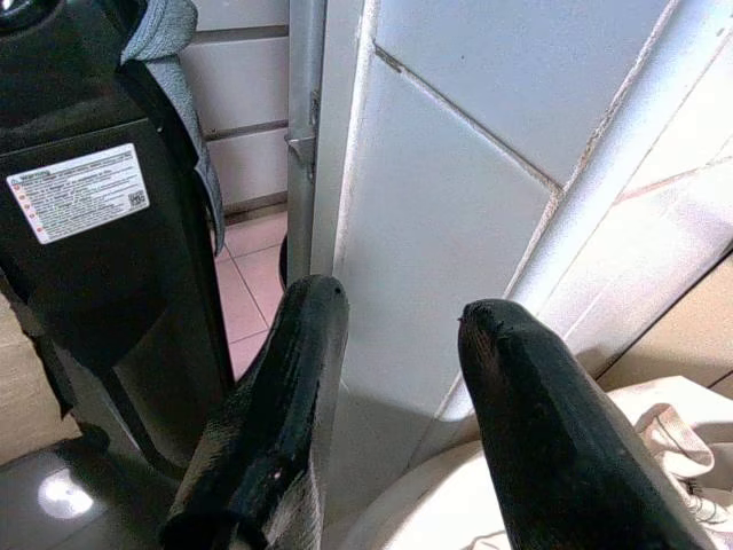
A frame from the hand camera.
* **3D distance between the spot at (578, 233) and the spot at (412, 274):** 104 millimetres.
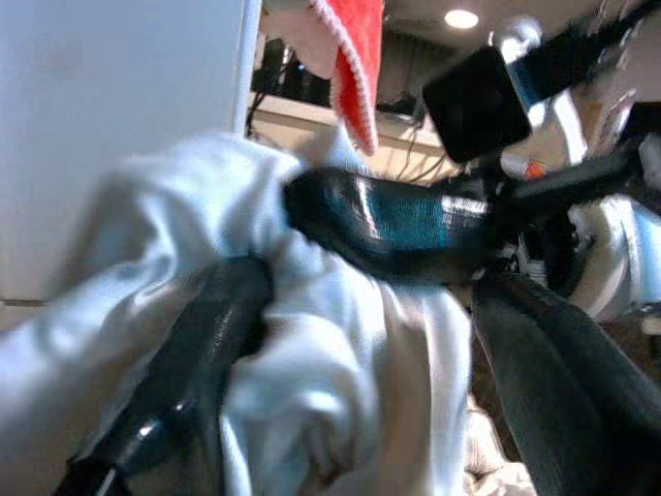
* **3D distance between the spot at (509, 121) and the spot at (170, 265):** 125 millimetres.
